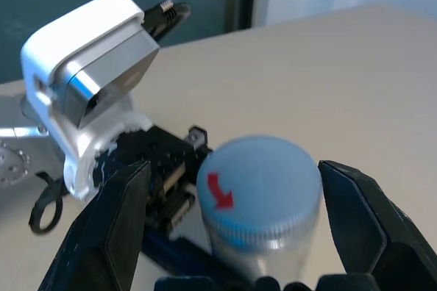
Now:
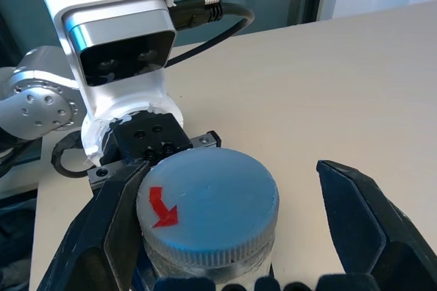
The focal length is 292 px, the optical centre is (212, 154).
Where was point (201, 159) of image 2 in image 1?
moved
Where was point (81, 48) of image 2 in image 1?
moved
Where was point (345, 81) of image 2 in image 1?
[289, 86]
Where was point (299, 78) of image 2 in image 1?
[244, 84]
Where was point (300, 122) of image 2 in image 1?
[252, 131]
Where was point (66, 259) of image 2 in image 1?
on the gripper
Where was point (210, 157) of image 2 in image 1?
moved
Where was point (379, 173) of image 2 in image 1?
hidden
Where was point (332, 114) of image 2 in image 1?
[281, 120]
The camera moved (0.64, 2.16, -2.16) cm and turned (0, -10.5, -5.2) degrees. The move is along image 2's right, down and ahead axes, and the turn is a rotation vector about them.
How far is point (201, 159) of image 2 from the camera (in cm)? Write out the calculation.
Match in image 1: it moved, so can't triangulate
Estimated depth ≈ 11.9 cm
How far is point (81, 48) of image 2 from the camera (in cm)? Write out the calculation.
Match in image 1: it moved, so can't triangulate
Estimated depth ≈ 13.0 cm
